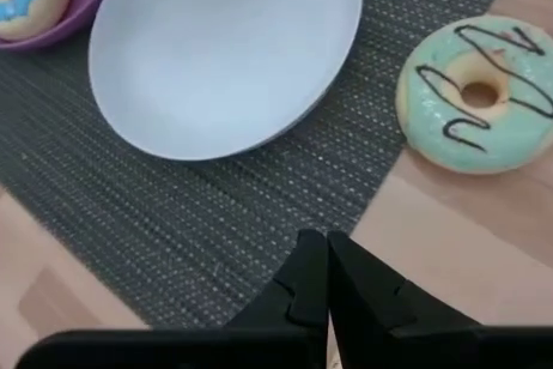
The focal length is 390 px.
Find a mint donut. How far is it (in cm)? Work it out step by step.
Location: (491, 50)
Opposite edges: (485, 16), (485, 173)
Span in the image = 173 − 16 = 157 px
True span ≈ 8.1 cm
Distance from the camera = focal length × true span ÷ span in the image = 390 × 8.1 ÷ 157 = 20.1 cm
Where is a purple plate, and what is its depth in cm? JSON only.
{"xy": [78, 14], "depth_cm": 28.9}
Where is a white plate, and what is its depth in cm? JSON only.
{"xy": [222, 37], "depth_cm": 27.5}
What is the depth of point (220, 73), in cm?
26.8
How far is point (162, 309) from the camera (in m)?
0.245
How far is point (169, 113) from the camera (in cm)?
27.1
